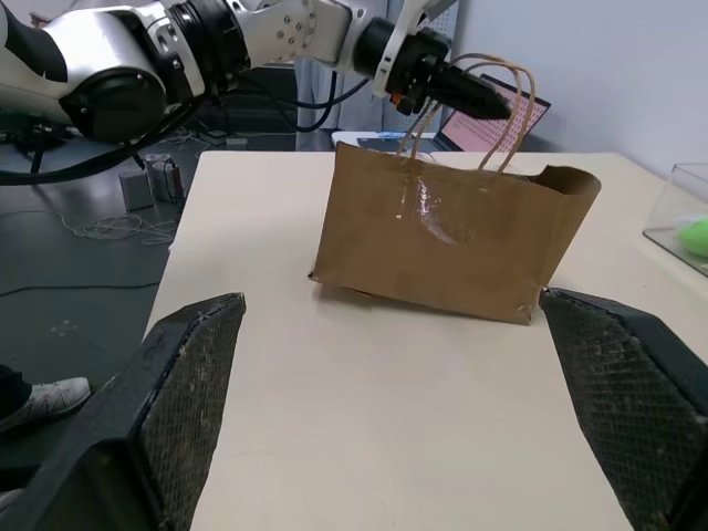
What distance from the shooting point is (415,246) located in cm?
36.6

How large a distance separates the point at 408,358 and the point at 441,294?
7.1 centimetres

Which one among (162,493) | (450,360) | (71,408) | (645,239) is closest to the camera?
(162,493)

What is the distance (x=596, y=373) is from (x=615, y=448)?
0.013 m

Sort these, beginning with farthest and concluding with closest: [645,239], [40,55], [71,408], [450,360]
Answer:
1. [71,408]
2. [645,239]
3. [450,360]
4. [40,55]

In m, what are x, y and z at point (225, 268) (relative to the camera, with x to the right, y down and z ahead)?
(-0.120, 0.002, 0.419)

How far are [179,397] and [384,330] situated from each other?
11.89 inches

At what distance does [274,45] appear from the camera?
1.089 ft

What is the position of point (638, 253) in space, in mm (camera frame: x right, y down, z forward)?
(339, -14, 506)

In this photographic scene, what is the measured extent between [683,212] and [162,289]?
570 mm

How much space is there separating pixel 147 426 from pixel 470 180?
1.069 feet

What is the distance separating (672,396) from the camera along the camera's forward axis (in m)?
0.062

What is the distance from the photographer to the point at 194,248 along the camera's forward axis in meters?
0.445

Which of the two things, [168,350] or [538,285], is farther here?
[538,285]

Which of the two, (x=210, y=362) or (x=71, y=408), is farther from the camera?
(x=71, y=408)

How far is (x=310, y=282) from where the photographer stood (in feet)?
1.340

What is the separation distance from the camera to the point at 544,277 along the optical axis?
1.195 ft

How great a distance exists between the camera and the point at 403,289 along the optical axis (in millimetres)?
378

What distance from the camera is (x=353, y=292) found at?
400 mm

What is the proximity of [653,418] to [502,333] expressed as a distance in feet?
1.042

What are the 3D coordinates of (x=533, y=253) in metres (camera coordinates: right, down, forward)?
(0.151, -0.010, 0.355)

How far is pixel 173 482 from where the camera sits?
0.065 meters

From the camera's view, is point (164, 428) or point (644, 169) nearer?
point (164, 428)
